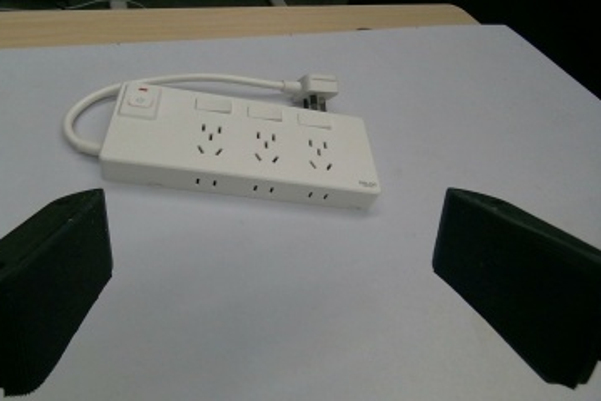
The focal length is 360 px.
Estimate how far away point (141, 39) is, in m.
0.406
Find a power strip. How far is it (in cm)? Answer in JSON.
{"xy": [196, 141], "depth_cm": 27.5}
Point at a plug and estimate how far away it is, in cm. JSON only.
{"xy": [318, 86], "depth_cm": 33.0}
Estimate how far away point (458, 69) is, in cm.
46.2
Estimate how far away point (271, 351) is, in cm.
22.2
